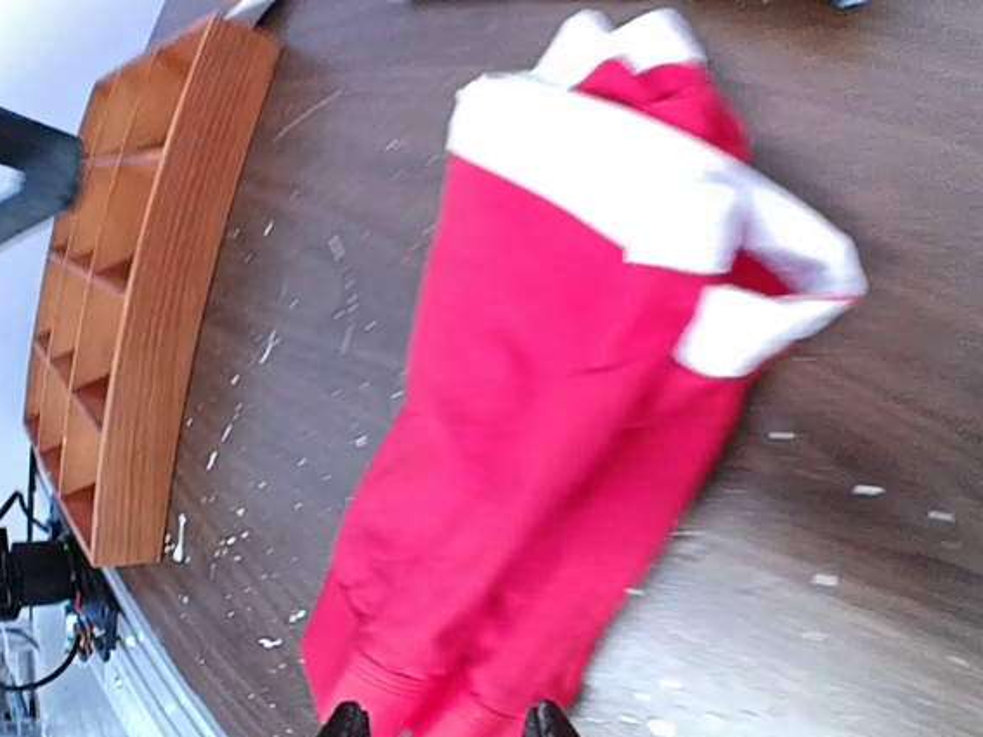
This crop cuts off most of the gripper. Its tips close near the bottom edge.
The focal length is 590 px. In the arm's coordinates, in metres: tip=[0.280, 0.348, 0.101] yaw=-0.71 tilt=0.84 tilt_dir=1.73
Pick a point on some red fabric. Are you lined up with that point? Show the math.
Red fabric: at (550, 450)
Spot straight below the gripper: (640, 617)
Offset right in the image ~ -0.008 m
Offset up in the image ~ 0.050 m
Image right, in the arm's axes = (cos(yaw), sin(yaw)) = (cos(-0.71), sin(-0.71)) = (0.758, -0.652)
Image up, in the arm's axes = (-sin(yaw), cos(yaw)) = (0.652, 0.758)
Move = offset right * image right + offset up * image up = -0.008 * (0.758, -0.652) + 0.050 * (0.652, 0.758) = (0.027, 0.043) m
New position = tip + move = (0.280, 0.348) + (0.027, 0.043) = (0.307, 0.391) m
Distance to move = sqrt(0.027**2 + 0.043**2) = 0.051 m
Lined up (within 0.02 m)? 0.051 >= 0.02, so no
